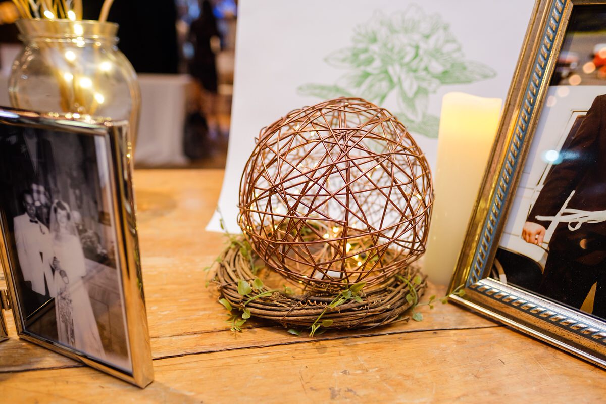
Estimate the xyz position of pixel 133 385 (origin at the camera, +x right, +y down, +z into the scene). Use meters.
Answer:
(-0.17, 0.18, 0.41)

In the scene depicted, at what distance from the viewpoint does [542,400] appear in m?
0.41

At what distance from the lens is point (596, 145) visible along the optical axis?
0.46m

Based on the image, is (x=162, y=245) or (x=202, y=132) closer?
(x=162, y=245)

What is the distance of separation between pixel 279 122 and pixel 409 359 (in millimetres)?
317

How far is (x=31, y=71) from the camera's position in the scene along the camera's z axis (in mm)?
726

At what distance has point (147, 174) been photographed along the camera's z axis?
3.80 feet

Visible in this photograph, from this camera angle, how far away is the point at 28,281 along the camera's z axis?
0.45 meters

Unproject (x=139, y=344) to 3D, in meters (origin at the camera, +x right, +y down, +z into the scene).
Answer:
(-0.15, 0.13, 0.39)

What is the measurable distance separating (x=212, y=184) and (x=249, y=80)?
29 centimetres

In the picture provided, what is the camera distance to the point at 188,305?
0.56 m

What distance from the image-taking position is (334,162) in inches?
17.1

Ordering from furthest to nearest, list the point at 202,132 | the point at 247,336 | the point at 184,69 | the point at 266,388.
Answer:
the point at 184,69
the point at 202,132
the point at 247,336
the point at 266,388

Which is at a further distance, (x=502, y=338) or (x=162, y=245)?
(x=162, y=245)

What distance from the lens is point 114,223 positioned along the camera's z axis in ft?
1.16

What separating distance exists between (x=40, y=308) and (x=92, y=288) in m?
0.10

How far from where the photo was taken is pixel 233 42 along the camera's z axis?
4.71m

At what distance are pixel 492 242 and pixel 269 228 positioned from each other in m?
0.30

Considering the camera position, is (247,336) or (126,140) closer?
(126,140)

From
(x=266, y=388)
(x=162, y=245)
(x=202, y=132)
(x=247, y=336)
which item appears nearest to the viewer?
(x=266, y=388)

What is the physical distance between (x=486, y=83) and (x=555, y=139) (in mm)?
358

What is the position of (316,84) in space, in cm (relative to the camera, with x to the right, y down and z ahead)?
(3, -25, 90)

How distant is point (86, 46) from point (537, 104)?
0.71m
